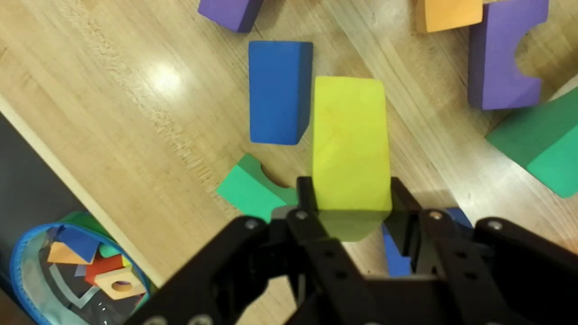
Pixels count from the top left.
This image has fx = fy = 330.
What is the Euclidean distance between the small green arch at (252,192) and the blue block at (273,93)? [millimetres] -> 111
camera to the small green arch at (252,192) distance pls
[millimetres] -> 314
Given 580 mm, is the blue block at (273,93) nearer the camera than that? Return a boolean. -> True
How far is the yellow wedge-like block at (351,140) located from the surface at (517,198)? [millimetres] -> 233
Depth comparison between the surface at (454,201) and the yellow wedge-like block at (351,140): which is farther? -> surface at (454,201)
